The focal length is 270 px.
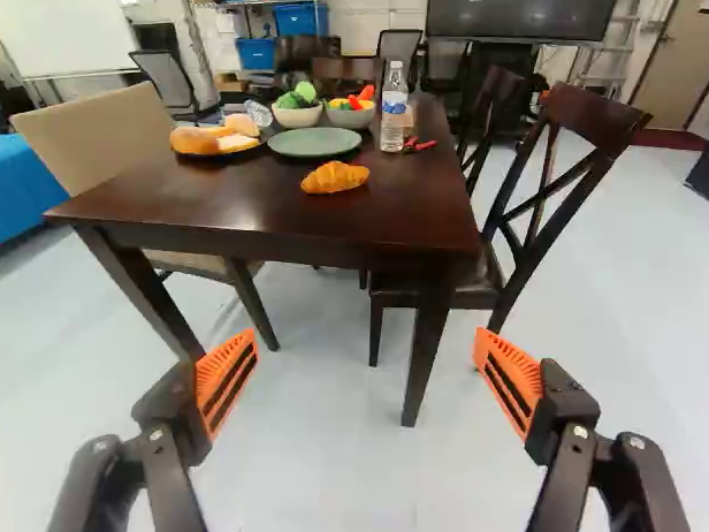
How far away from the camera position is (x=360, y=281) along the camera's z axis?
135.4 cm

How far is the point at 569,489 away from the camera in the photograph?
3.10 inches

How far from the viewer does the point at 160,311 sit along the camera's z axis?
0.667 meters

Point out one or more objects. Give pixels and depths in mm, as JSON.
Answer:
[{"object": "table", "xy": [205, 199], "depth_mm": 534}, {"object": "croissant", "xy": [334, 177], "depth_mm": 535}, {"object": "dark chair", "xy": [593, 116], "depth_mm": 521}, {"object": "tan chair", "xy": [92, 129], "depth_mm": 821}, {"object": "plate", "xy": [314, 142], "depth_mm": 798}, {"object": "bottle", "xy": [394, 107], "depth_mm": 668}]

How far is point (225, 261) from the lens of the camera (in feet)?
2.689

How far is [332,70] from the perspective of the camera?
1.204 metres

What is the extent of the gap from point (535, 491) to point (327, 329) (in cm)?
84.7

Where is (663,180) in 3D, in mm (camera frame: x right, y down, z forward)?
(2805, -786, 2328)

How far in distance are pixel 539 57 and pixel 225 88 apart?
4.109 meters

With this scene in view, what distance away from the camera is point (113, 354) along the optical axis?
108.6cm

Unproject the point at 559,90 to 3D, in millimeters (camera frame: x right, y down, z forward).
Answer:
(494, -423, 650)

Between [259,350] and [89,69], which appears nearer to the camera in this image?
[259,350]

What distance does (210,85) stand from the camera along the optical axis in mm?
4153

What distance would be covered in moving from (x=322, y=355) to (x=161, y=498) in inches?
39.94

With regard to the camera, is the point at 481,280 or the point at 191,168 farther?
the point at 481,280

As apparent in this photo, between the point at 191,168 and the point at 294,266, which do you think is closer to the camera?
the point at 191,168

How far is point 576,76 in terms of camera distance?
3.332 m

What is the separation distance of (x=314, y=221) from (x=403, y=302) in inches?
16.82
